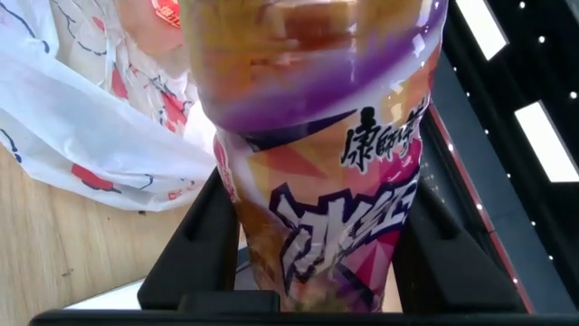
Input: Looking at this photo, what's the depth of the bag near (82, 119)?
(a) 32.0cm
(b) 6.7cm
(c) 14.6cm
(d) 70.0cm
Output: c
Input: How much greater is the camera distance to point (539, 181) than to point (300, 291)?
(a) 368.6cm
(b) 261.5cm
Output: b
Input: Point (298, 148) is how far from the camera?
(a) 6.6cm
(b) 3.7cm
Output: a
